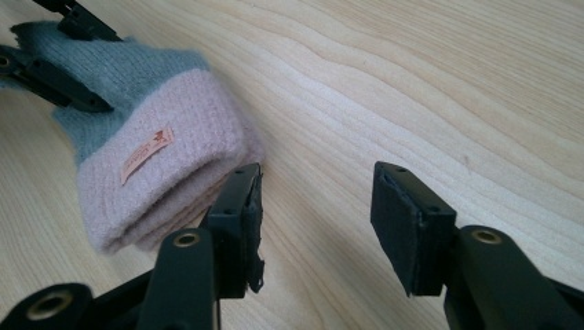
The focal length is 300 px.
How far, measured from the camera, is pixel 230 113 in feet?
0.447

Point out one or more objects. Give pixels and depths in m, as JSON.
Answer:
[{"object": "small orange label", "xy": [148, 154], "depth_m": 0.128}]

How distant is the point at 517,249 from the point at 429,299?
0.235ft

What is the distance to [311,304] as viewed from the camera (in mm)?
128

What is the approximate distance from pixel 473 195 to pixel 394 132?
4.6 centimetres

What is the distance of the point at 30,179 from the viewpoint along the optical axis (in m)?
0.179

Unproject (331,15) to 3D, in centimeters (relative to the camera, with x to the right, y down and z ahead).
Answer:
(2.5, -9.5, 18.9)

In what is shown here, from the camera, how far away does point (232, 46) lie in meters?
0.193

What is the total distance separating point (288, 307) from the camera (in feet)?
0.425

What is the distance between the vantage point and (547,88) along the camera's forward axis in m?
0.148

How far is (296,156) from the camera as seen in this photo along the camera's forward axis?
15.6 cm

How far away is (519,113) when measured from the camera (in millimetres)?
146

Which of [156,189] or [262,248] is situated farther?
[262,248]

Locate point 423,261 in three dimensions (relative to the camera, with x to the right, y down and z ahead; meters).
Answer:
(0.031, 0.023, 0.071)

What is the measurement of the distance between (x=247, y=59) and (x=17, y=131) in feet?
0.523

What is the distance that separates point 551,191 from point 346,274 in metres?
0.097
